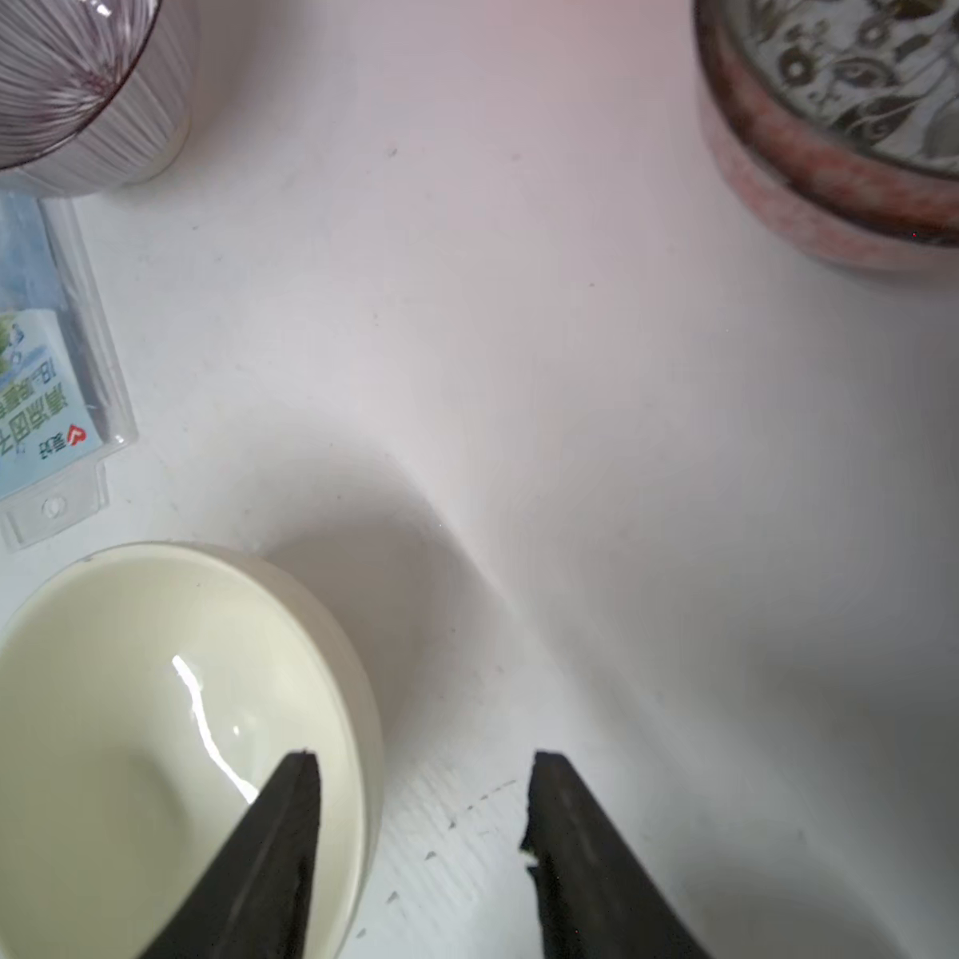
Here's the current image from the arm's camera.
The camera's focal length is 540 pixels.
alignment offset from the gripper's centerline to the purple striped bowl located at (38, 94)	5.9 inches to the left, 4.7 inches up
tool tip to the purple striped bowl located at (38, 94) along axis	7.4 inches
